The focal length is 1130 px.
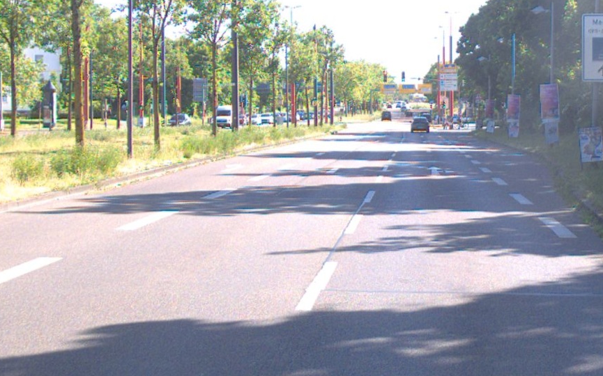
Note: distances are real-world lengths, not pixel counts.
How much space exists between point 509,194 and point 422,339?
1502cm

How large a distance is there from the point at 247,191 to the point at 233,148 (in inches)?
786

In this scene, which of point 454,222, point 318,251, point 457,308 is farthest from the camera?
point 454,222

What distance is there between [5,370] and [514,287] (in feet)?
16.0

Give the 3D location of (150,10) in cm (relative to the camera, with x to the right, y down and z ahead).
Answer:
(-454, -513, 3451)

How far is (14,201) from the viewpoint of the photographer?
60.4 ft

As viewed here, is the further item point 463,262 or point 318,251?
point 318,251

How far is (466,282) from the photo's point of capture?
10547mm

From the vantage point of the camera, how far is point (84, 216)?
1693 cm

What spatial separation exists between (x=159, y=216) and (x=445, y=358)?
403 inches

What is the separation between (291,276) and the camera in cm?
1083

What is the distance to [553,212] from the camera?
18221mm

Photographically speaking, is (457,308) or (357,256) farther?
(357,256)

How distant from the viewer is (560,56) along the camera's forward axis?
165ft

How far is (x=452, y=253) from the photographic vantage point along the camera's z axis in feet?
41.3

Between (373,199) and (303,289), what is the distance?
11.2 meters

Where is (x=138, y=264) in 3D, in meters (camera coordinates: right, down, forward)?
(-1.65, 0.73, 11.80)

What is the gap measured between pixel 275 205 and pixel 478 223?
430 cm

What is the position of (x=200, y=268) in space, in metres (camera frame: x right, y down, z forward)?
(-0.99, 0.75, 11.35)

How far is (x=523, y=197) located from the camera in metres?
21.7

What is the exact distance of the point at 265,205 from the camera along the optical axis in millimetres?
19316

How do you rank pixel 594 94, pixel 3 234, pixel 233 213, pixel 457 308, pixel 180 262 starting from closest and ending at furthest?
pixel 457 308 < pixel 180 262 < pixel 3 234 < pixel 233 213 < pixel 594 94

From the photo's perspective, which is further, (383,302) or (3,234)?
(3,234)
